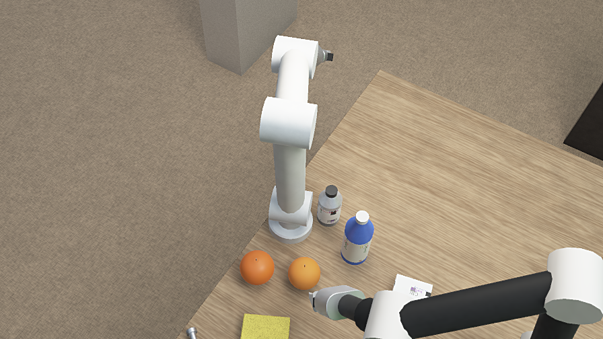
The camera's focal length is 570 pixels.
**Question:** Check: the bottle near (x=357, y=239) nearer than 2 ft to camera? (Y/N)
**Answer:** N

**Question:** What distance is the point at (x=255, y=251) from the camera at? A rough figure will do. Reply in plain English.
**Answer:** Somewhere near 4 ft.

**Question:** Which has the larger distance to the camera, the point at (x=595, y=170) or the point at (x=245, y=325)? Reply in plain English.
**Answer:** The point at (x=595, y=170) is deeper.

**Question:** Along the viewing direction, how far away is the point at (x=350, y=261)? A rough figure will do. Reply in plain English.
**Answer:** Roughly 5 ft from the viewpoint.

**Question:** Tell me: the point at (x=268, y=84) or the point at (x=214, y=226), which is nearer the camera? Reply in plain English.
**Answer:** It looks like the point at (x=214, y=226) is nearer.

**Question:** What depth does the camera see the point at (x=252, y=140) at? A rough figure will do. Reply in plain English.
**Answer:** The camera is 9 ft from the point at (x=252, y=140).

